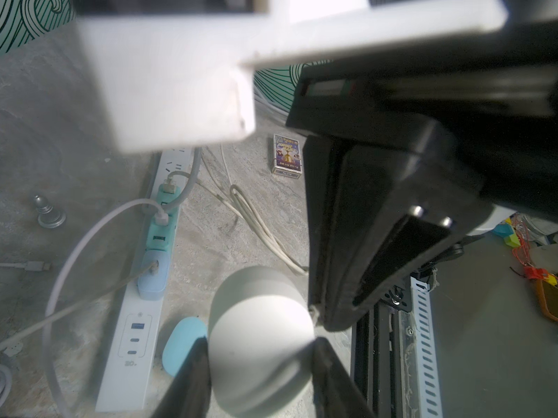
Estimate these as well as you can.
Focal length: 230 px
Q: Which has more distance from the camera: the point at (502, 238) or the point at (176, 193)? Format: JSON
A: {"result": "point at (502, 238)"}
Q: For this image, is the point at (159, 397) less than 7 inches away from the camera? Format: JSON
A: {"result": false}
Q: Give the depth of the point at (429, 284) relative to the camera. I need it in inches. Format: JSON
A: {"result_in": 18.9}
Q: how far between the point at (176, 193) and the point at (502, 238)
I need it in inches. Format: JSON
A: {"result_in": 31.4}
